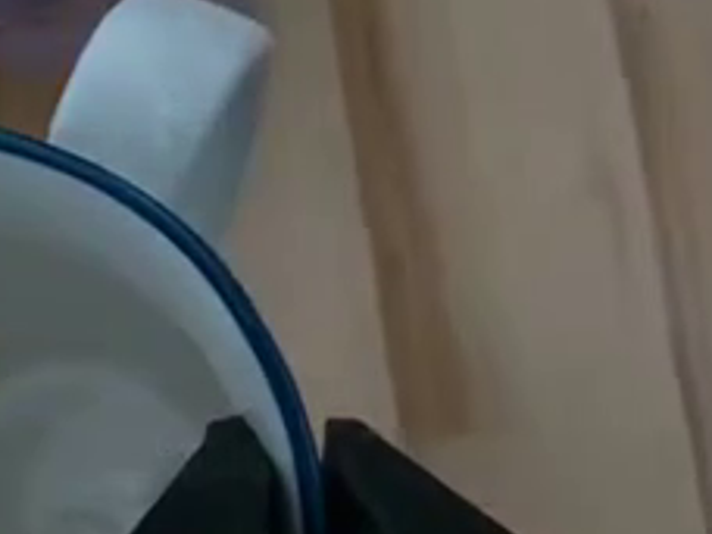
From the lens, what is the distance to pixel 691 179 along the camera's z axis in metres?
0.332

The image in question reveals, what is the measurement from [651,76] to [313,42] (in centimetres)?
11.0

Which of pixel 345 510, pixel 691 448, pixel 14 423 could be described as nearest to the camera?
pixel 345 510

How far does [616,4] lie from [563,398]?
0.420 feet

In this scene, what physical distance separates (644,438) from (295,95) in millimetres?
150

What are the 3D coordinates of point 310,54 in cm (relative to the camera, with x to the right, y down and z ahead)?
(-1.5, -6.4, 30.9)

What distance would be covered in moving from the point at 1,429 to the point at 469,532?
7.3 cm

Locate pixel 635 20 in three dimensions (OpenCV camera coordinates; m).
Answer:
(0.088, -0.079, 0.342)

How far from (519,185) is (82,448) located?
0.235m

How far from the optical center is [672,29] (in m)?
0.339

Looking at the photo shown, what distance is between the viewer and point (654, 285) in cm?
33.0

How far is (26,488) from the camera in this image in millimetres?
128

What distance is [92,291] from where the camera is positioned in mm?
114

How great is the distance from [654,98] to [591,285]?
0.206 feet

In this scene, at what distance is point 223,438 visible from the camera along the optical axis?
0.321 ft

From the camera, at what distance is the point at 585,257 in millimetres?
334

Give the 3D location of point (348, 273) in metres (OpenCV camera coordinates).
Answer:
(-0.004, 0.002, 0.299)

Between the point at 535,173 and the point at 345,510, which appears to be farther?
the point at 535,173

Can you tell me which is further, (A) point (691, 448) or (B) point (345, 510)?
(A) point (691, 448)

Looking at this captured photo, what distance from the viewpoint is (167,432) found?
0.422ft

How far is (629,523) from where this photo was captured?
0.322 meters

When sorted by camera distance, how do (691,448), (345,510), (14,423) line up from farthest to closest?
(691,448), (14,423), (345,510)
